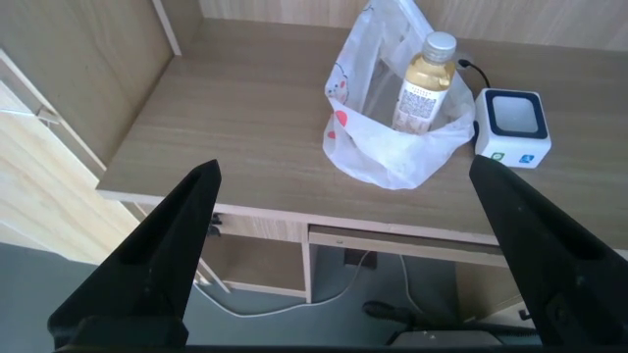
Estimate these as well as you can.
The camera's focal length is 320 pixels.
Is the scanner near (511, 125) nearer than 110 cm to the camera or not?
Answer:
Yes.
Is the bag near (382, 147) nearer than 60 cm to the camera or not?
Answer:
Yes.
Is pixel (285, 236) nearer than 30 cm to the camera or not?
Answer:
No.
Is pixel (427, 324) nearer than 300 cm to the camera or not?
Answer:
Yes.
